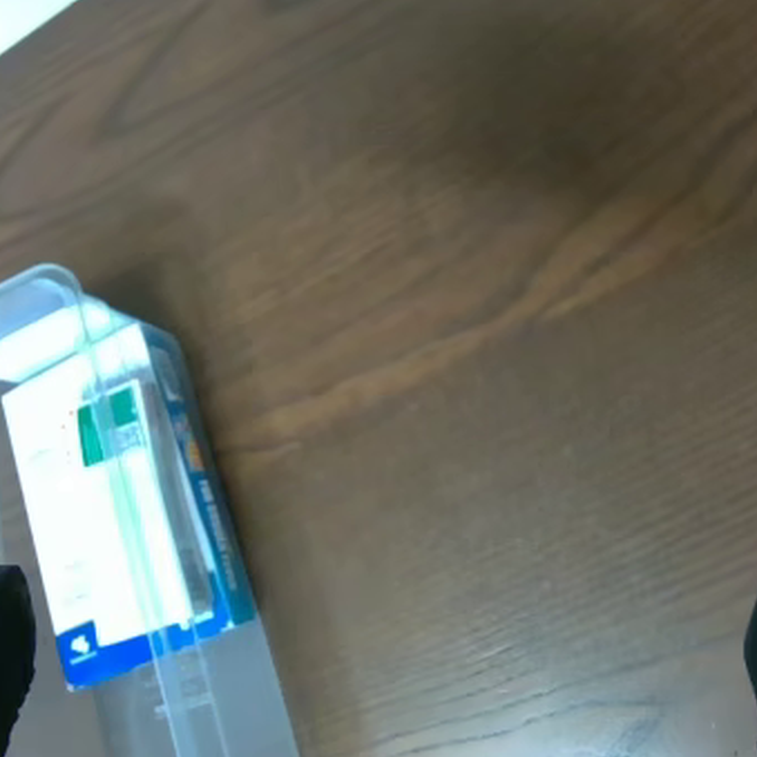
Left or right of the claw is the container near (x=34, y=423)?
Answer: Left, as far as I can tell.
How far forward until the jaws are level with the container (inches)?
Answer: I'd say 11.0 in.
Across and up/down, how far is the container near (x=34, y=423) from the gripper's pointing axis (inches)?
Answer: It's 7.8 in to the left and 4.9 in down.
